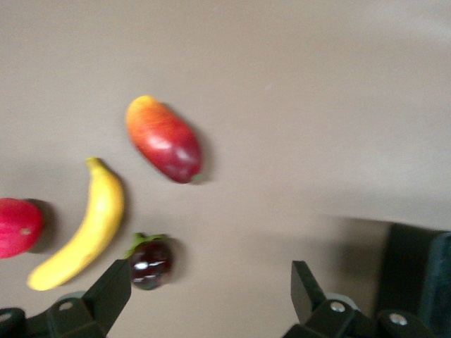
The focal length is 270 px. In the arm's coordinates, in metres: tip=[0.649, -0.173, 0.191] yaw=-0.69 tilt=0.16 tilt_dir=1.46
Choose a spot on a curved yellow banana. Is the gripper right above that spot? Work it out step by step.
Curved yellow banana: at (97, 229)
Where the gripper would land: (233, 226)
Offset right in the picture ≈ -0.167 m
Offset up in the picture ≈ 0.002 m
Picture right, in the arm's axes = (cos(yaw), sin(yaw)) = (cos(-0.69), sin(-0.69)) = (0.771, -0.637)
Picture up, in the arm's axes = (-sin(yaw), cos(yaw)) = (0.637, 0.771)
Move = offset right · picture right + offset up · picture up = -0.167 · (0.771, -0.637) + 0.002 · (0.637, 0.771) = (-0.127, 0.108) m
Target = tip + move = (0.649, -0.173) + (-0.127, 0.108) = (0.522, -0.065) m
Length of the move = √((-0.127)² + 0.108²) = 0.167 m
Lined up (within 0.02 m)? 0.167 ≥ 0.02, so no
